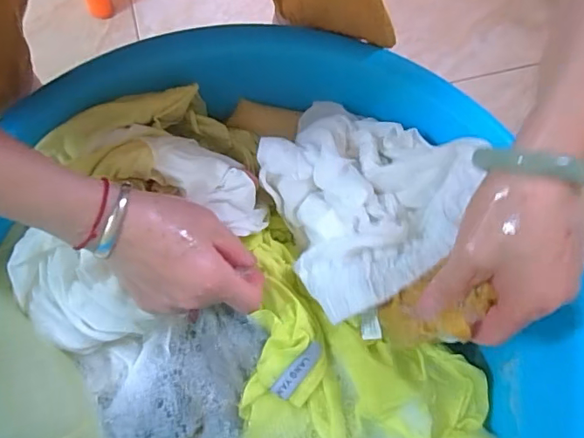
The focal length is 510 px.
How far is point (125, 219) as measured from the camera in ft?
1.096

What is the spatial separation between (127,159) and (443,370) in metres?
0.306

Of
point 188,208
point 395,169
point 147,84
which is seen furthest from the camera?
point 147,84

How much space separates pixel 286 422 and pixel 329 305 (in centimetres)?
10.9

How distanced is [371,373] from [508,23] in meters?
0.508

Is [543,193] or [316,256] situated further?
[316,256]

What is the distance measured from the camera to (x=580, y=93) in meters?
0.267

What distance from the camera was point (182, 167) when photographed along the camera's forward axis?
38.9cm

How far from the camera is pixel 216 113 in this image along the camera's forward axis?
1.582ft

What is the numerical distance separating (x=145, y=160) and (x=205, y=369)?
176 mm

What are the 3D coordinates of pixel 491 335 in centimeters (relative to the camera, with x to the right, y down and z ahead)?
(11.8, 6.9, 30.3)

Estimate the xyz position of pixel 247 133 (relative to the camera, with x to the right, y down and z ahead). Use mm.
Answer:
(-42, -80, 481)

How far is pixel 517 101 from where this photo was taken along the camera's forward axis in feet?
2.031

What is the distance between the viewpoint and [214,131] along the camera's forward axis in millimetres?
470

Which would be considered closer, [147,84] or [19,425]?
[19,425]

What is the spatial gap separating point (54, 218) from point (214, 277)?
108 millimetres

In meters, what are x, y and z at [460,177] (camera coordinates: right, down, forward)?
(0.122, -0.030, 0.369)

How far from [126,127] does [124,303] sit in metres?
0.143

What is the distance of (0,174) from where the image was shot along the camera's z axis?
0.985 feet

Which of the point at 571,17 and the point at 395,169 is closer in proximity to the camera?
the point at 571,17

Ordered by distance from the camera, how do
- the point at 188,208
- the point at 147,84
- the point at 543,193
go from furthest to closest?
the point at 147,84 > the point at 188,208 > the point at 543,193

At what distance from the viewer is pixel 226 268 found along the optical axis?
1.178 feet

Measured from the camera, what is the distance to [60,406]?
0.396m
